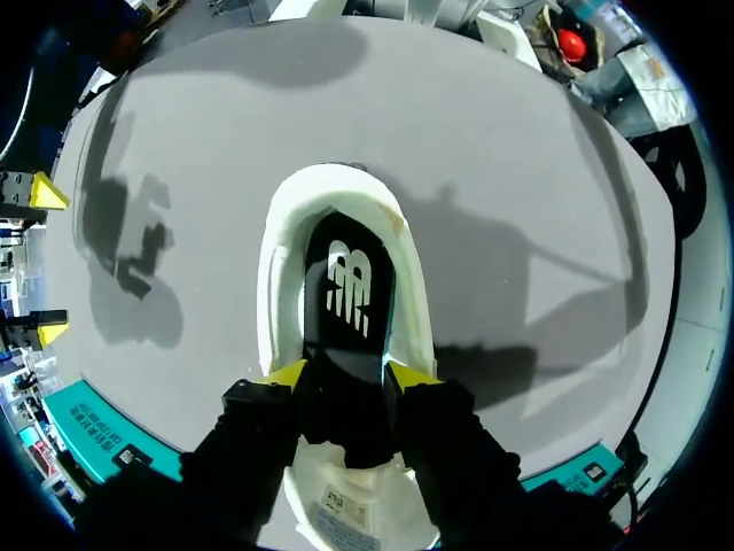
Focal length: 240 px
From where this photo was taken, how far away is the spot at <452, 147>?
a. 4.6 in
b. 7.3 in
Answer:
b
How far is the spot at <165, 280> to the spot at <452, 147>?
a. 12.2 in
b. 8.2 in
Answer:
a
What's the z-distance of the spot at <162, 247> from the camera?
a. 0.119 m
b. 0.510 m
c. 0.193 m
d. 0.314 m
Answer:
c
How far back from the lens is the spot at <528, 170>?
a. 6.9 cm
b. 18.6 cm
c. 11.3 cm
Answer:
b
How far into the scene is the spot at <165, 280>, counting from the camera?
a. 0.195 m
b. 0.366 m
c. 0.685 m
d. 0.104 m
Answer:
a
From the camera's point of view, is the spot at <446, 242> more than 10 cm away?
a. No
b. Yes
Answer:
b
